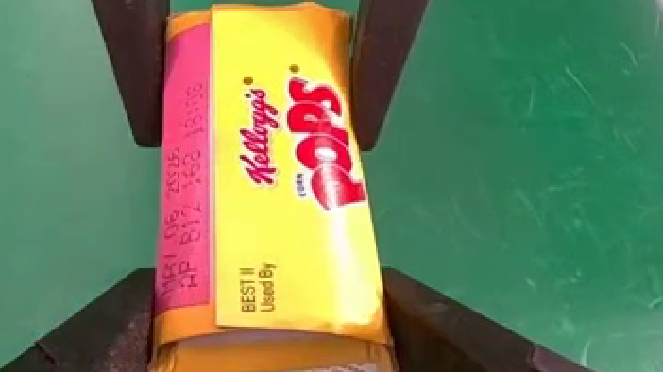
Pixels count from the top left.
Query: checking depth order, the spot at pixel (359, 280) or the spot at pixel (524, 267) nearer the camera? Use a full sentence.
Result: Of the spot at pixel (359, 280) and the spot at pixel (524, 267), the shallower in depth is the spot at pixel (359, 280).
Query: Which is nearest the camera out of the spot at pixel (622, 223) and the spot at pixel (93, 270)? Use a full sentence.
Result: Looking at the spot at pixel (622, 223) and the spot at pixel (93, 270), the camera sits closer to the spot at pixel (93, 270).
Query: Give an estimate of the distance between the spot at pixel (93, 270) and the spot at pixel (524, 267). Use a full sentence.
Result: The estimated distance from the spot at pixel (524, 267) to the spot at pixel (93, 270) is 17.6 cm.
Query: Give me the range from the camera to the spot at pixel (184, 31). Use a full sentence.
Result: The camera is separated from the spot at pixel (184, 31) by 11.4 cm.
Query: At what distance from the camera does the spot at pixel (656, 159) appear? Use a full sentence.
Result: The spot at pixel (656, 159) has a depth from the camera of 31.4 cm.
